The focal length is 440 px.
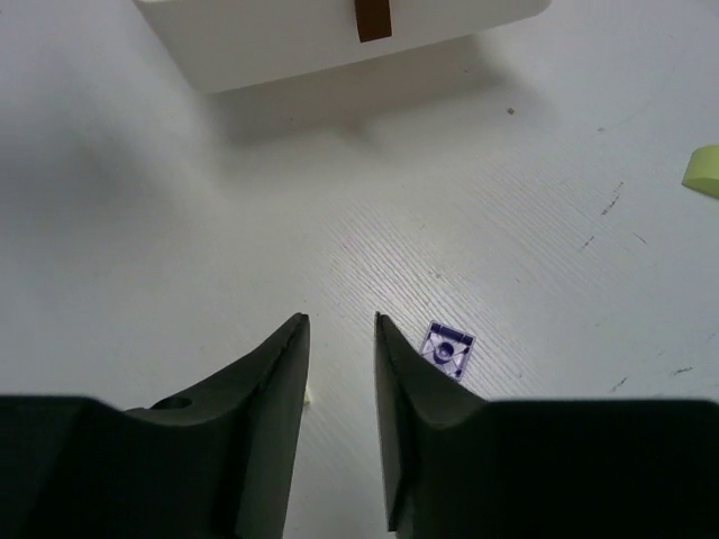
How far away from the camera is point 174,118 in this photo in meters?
0.395

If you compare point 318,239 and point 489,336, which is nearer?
point 489,336

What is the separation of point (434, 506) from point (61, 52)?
0.546 m

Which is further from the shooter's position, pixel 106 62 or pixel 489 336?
pixel 106 62

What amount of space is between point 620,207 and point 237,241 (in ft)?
0.985

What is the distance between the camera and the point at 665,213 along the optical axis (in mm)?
330

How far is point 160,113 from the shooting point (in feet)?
1.308

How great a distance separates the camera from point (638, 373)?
0.299 m

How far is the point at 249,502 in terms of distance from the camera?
7.2 cm

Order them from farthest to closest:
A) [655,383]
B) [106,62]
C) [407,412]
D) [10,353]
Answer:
[106,62]
[10,353]
[655,383]
[407,412]

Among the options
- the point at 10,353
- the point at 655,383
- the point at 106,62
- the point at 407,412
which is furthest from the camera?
the point at 106,62

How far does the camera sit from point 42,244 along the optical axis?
0.368 m

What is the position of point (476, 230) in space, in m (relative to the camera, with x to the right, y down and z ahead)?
(0.090, -0.035, 0.339)

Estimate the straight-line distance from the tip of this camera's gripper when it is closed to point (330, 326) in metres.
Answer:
0.179

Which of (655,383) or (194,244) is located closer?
(655,383)

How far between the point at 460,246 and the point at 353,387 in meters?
0.133

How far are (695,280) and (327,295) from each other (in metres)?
0.268

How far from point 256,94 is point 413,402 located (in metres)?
0.383

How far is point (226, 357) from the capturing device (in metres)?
0.326

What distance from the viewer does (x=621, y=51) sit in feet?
1.234

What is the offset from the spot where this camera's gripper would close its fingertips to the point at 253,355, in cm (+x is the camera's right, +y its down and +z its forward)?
(-1.9, 0.2, -4.6)

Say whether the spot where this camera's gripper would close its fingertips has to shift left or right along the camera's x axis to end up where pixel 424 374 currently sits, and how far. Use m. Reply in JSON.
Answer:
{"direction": "right", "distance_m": 0.020}

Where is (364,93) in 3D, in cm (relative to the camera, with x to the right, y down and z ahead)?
(0.4, -16.1, 38.6)

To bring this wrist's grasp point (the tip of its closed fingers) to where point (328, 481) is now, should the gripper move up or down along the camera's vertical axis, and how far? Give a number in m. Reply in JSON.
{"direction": "down", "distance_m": 0.122}

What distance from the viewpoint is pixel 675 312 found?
308mm

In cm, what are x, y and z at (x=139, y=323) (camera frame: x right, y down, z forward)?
(-17.1, 3.7, 34.0)

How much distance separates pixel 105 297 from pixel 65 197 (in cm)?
10.6
